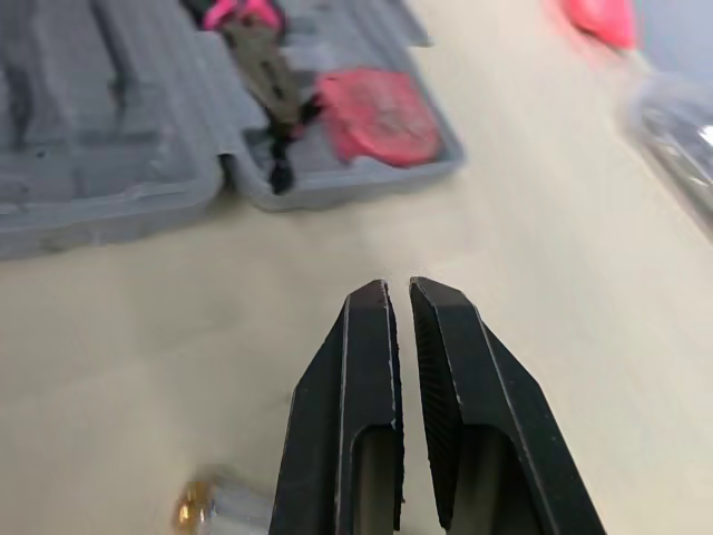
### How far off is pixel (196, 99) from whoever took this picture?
0.159 metres.

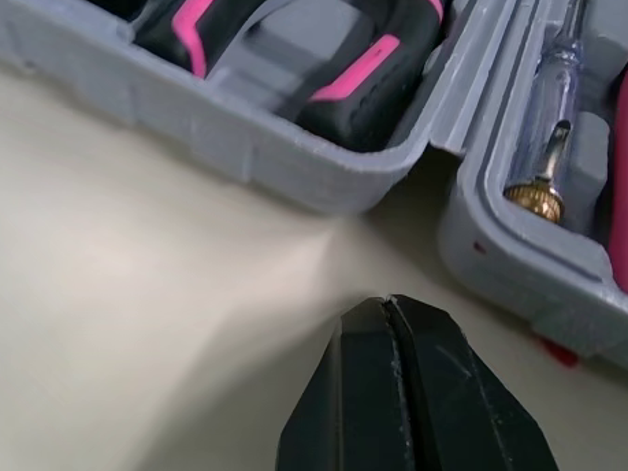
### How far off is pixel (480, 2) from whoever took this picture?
0.118 metres.

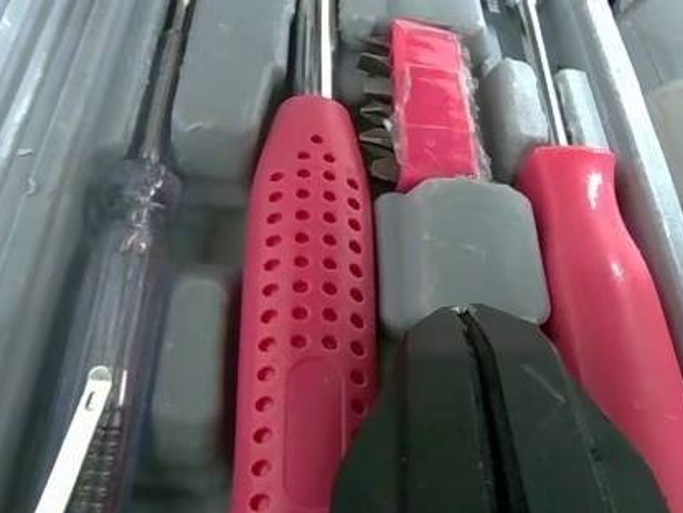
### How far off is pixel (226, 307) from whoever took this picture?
0.100 metres.

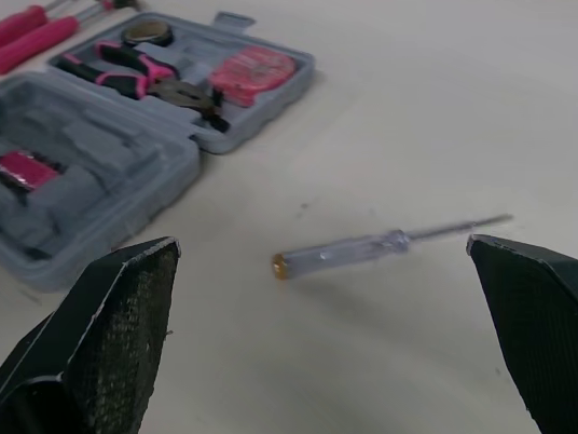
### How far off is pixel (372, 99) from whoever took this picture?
0.304 metres.

